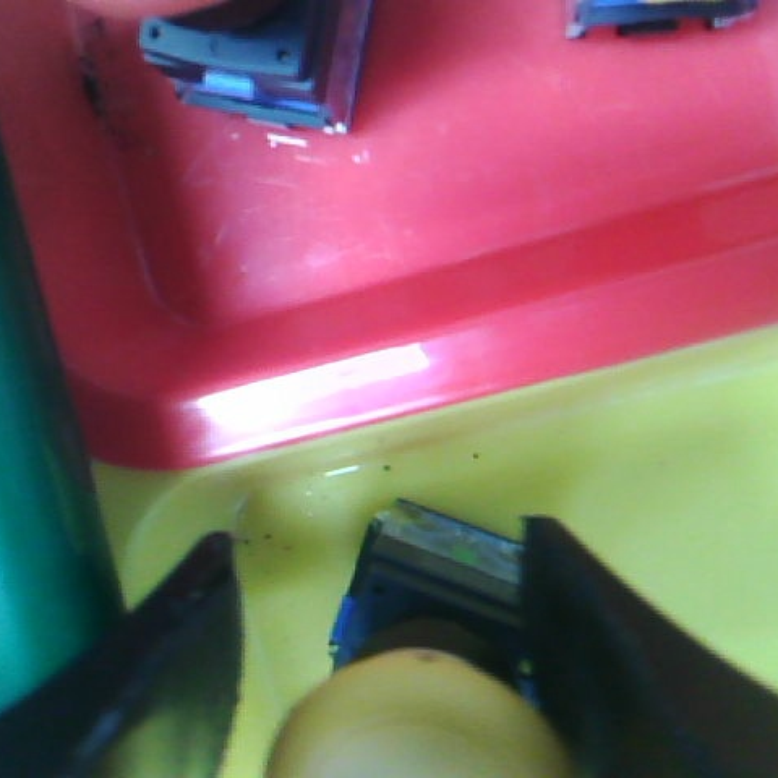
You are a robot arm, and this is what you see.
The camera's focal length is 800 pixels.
In the pointing direction, the distance still to close between the jaws and the yellow tray seen at [702, 469] is 4.6 cm.
Relative to the gripper, the red tray seen at [508, 180] is on the right.
Lining my fingers up with the yellow tray seen at [702, 469] takes a sideways move of 6.3 cm right.
The forward distance from the fingertips along the gripper's axis to the red tray seen at [508, 180] is 6.5 cm.
